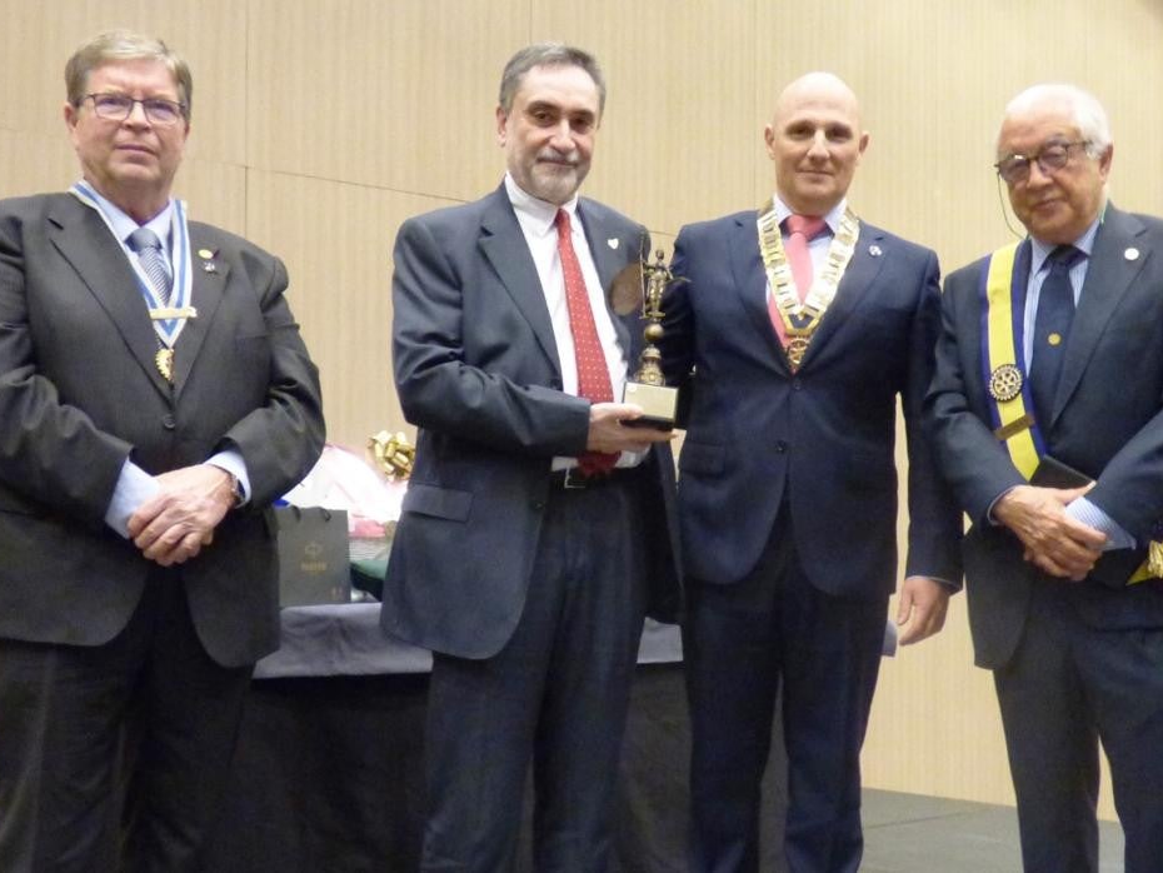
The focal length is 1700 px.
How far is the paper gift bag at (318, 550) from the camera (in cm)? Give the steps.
Opposite edges: (313, 507), (313, 605)
Real size: about 19.5 cm
Apparent size = 605 - 507 = 98 px
Distance from the camera = focal length * real size / apparent size = 1700 * 19.5 / 98 = 338.3 cm
